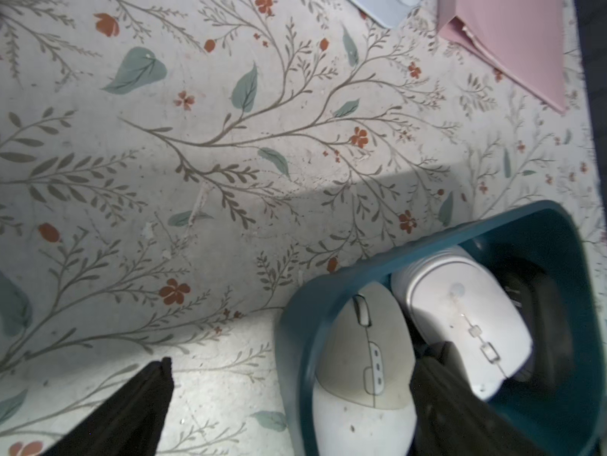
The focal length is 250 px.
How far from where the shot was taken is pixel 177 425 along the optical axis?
5.18 inches

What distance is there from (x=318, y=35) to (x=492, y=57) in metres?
0.201

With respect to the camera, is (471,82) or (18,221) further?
(471,82)

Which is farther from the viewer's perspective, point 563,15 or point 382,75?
point 563,15

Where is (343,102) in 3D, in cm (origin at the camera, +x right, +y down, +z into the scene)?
(2.9, -8.7, 19.3)

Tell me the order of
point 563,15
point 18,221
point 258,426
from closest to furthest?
point 18,221, point 258,426, point 563,15

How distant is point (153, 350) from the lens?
0.128 m

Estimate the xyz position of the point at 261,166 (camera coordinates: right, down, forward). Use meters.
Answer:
(-0.027, -0.036, 0.161)

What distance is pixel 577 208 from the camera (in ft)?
1.137

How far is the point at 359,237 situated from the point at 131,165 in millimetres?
150

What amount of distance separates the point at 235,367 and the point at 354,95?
0.195m

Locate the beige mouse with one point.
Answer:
(362, 355)

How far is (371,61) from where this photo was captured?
0.208 metres

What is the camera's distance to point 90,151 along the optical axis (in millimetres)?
121

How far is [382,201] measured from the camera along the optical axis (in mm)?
204

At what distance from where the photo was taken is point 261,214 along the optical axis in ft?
0.522

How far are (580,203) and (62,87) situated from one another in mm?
527

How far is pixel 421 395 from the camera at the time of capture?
3.62 inches
